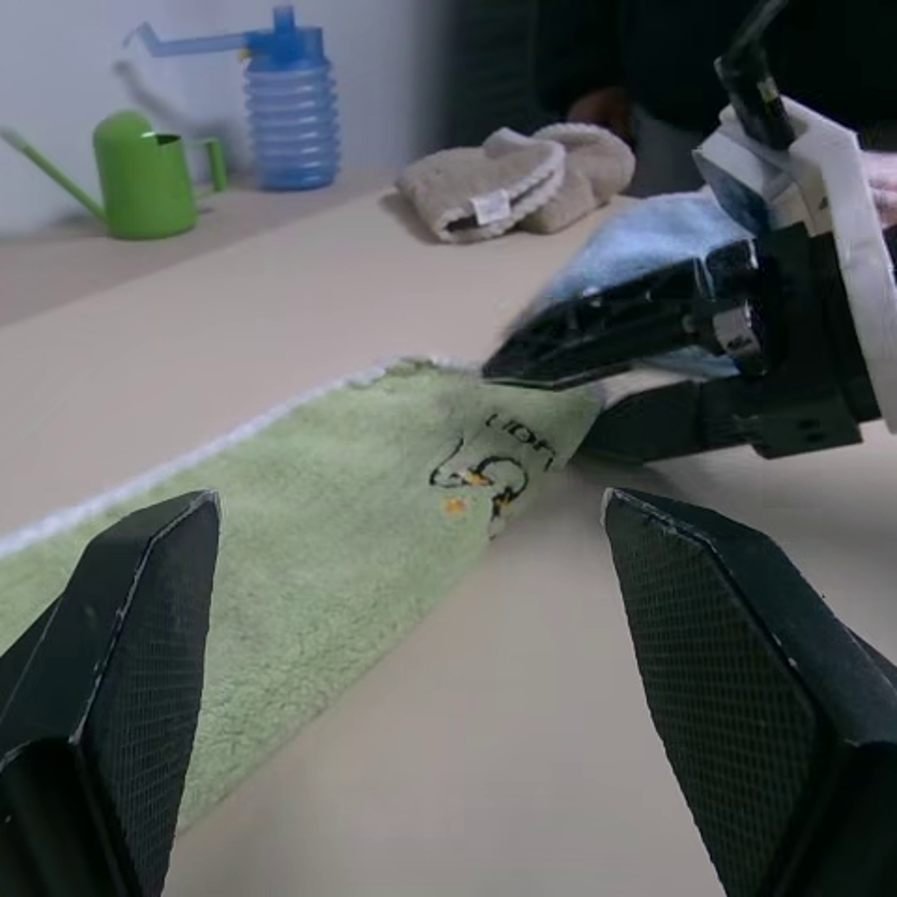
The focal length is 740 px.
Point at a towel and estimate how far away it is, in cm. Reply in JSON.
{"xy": [541, 182], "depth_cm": 52.0}
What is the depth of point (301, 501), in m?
0.239
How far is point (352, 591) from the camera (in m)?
0.199
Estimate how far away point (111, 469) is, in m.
0.282
